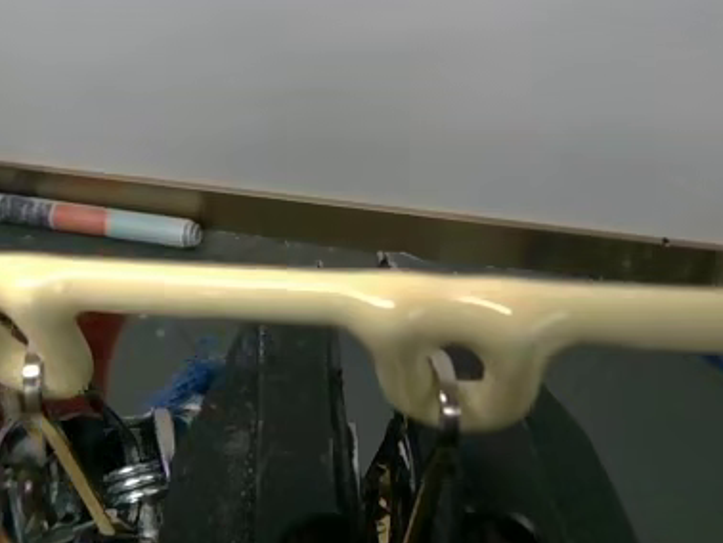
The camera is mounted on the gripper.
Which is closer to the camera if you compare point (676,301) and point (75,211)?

point (676,301)

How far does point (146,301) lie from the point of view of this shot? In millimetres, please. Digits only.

70

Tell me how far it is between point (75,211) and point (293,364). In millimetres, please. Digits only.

1118

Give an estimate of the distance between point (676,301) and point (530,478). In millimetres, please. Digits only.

22

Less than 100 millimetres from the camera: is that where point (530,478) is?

yes

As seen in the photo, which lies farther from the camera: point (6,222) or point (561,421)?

point (6,222)

